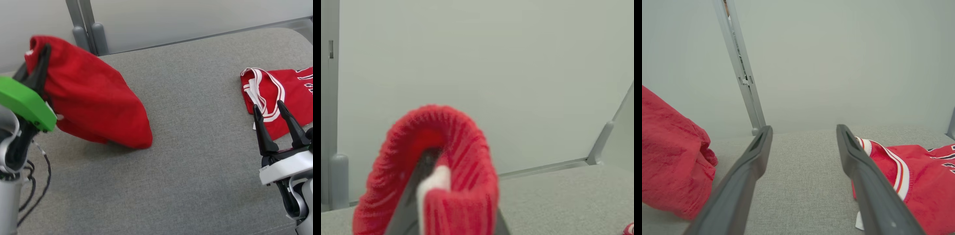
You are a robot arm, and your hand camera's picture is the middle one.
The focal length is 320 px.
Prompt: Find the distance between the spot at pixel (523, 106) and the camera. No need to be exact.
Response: 93 centimetres

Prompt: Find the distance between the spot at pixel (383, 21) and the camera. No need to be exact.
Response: 60 centimetres

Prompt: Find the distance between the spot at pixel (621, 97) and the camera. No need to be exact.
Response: 116 centimetres

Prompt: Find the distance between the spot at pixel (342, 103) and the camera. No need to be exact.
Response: 64 centimetres

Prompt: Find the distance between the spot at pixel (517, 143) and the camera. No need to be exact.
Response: 100 centimetres

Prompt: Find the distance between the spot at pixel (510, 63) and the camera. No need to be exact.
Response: 82 centimetres

